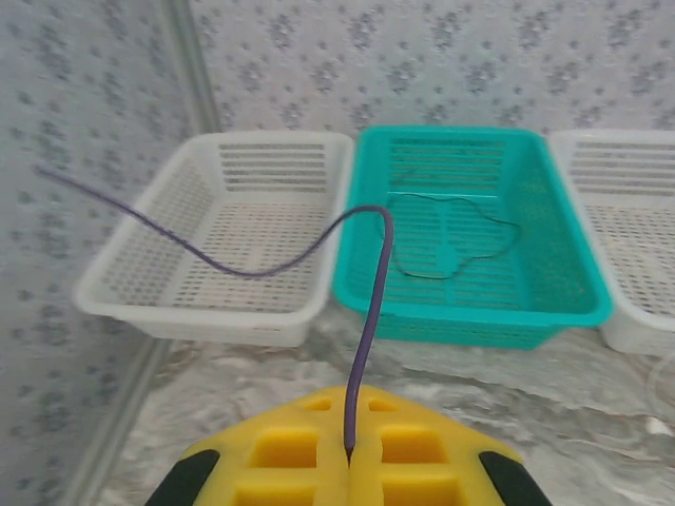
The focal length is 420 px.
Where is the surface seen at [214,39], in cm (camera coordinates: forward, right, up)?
(60.9, -19.0, 31.8)

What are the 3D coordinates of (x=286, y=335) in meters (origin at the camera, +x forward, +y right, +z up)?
(0.440, -0.060, -0.087)

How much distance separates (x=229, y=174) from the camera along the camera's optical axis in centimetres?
67.0

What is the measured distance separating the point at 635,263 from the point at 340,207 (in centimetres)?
39.8

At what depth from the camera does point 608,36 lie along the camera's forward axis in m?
0.55

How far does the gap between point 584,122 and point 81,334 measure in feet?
2.44

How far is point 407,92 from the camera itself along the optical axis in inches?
24.90

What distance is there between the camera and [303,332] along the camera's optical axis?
453 millimetres

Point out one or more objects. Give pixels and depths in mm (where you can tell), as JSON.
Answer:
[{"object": "thin purple cable", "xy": [374, 307]}, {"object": "teal basket", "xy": [454, 133], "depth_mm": 614}]

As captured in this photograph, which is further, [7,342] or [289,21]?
[289,21]

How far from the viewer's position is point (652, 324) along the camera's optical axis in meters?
0.36

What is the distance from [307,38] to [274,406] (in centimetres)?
49.8

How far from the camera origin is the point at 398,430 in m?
0.07

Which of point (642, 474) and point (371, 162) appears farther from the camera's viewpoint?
point (371, 162)

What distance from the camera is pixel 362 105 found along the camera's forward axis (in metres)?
0.66

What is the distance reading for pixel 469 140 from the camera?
2.023 ft

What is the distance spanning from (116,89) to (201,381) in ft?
1.16

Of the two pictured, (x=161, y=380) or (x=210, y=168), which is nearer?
(x=161, y=380)
